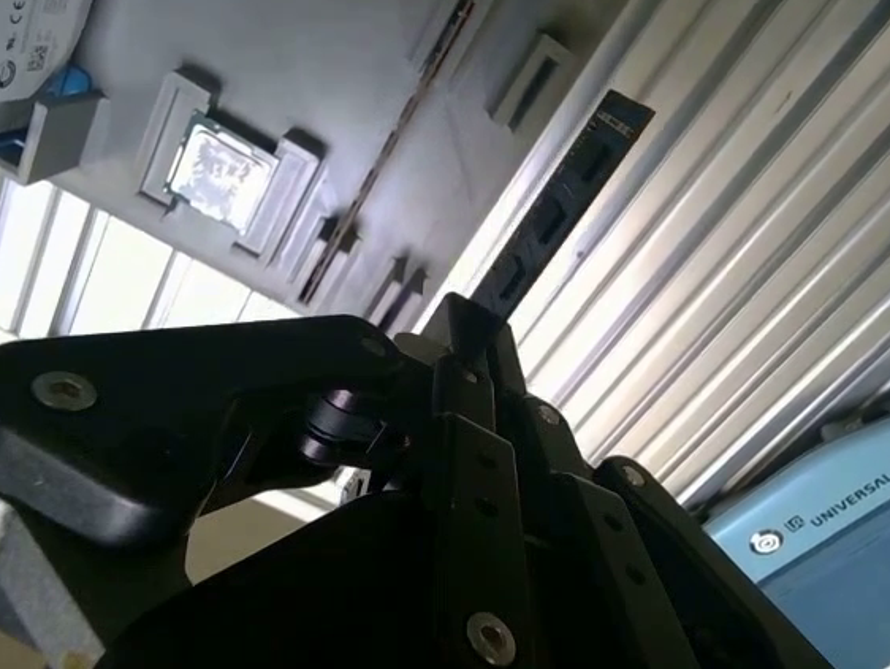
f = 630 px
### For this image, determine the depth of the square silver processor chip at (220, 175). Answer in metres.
about 0.25 m

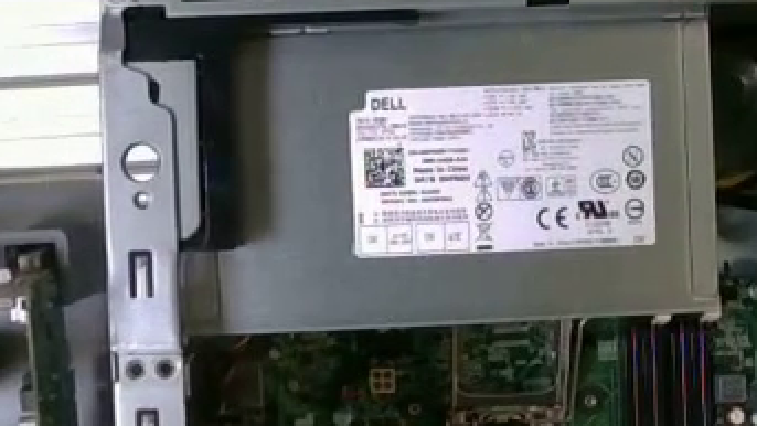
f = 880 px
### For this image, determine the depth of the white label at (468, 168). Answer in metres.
about 0.22 m

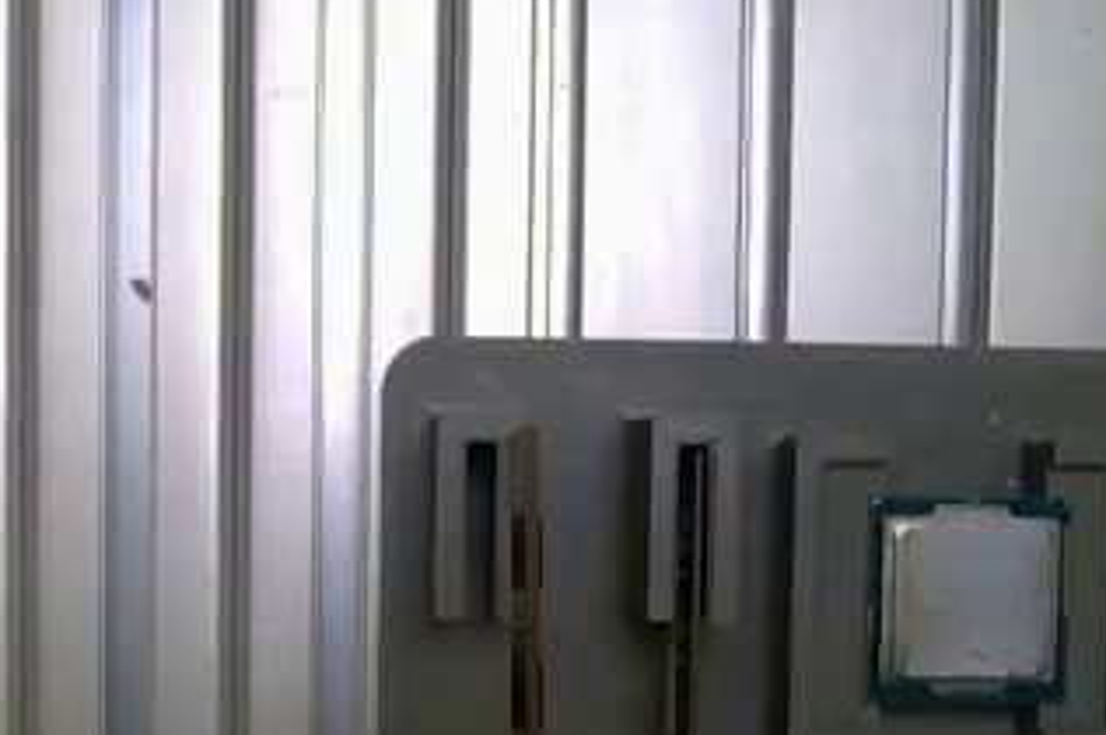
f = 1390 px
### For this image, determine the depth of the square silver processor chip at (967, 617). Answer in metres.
about 0.24 m

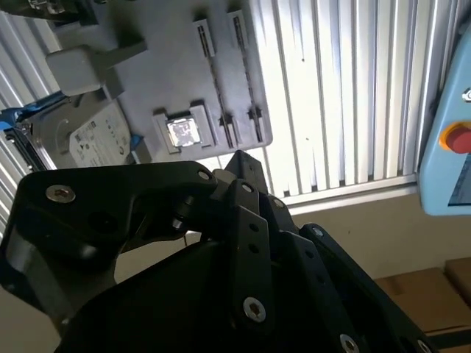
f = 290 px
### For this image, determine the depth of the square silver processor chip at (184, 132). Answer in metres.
about 0.35 m

